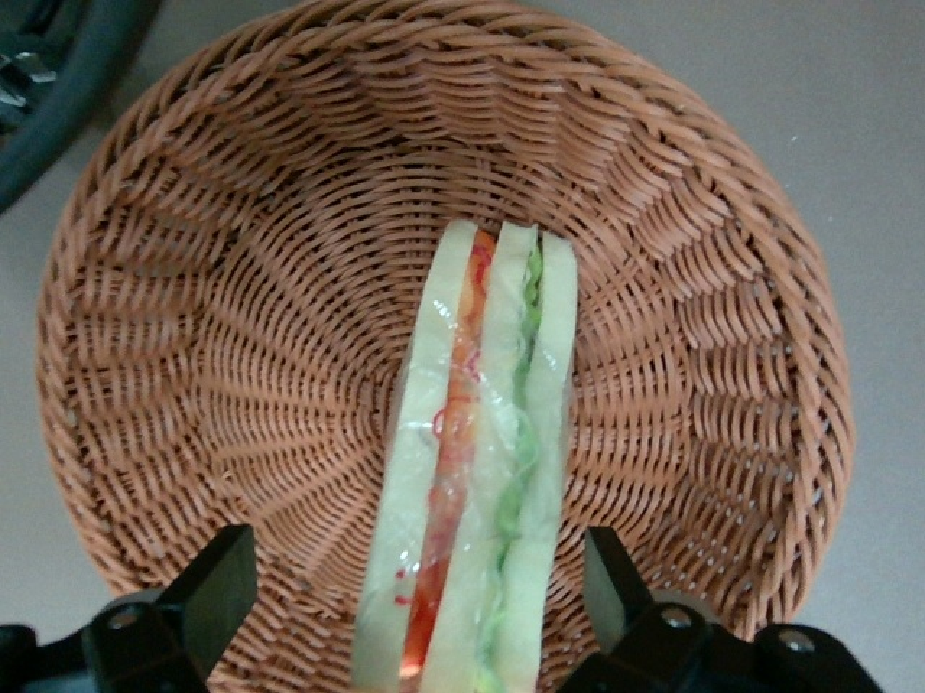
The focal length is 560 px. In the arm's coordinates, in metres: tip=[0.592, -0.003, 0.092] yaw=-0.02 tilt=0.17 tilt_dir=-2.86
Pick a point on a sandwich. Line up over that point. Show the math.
Sandwich: at (477, 477)
Going straight down, the gripper lands at: (424, 533)
Error right in the image ≈ 0.018 m
Error up in the image ≈ 0.021 m
Image right, in the arm's axes = (cos(yaw), sin(yaw)) = (cos(-0.02), sin(-0.02)) = (1.000, -0.020)
Image up, in the arm's axes = (-sin(yaw), cos(yaw)) = (0.020, 1.000)
Move = error right × image right + error up × image up = 0.018 × (1.000, -0.020) + 0.021 × (0.020, 1.000) = (0.018, 0.021) m
New position = tip + move = (0.592, -0.003) + (0.018, 0.021) = (0.610, 0.018) m
Distance to move = √(0.018² + 0.021²) = 0.028 m
Already lined up (within 0.02 m)? 0.028 ≥ 0.02, so no
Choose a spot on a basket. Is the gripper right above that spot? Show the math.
Basket: at (694, 260)
Going straight down, the gripper lands at: (424, 533)
Error right in the image ≈ 0.084 m
Error up in the image ≈ 0.076 m
Image right, in the arm's axes = (cos(yaw), sin(yaw)) = (cos(-0.02), sin(-0.02)) = (1.000, -0.020)
Image up, in the arm's axes = (-sin(yaw), cos(yaw)) = (0.020, 1.000)
Move = error right × image right + error up × image up = 0.084 × (1.000, -0.020) + 0.076 × (0.020, 1.000) = (0.086, 0.074) m
New position = tip + move = (0.592, -0.003) + (0.086, 0.074) = (0.678, 0.071) m
Distance to move = √(0.086² + 0.074²) = 0.113 m
Lined up (within 0.02 m)? 0.113 ≥ 0.02, so no
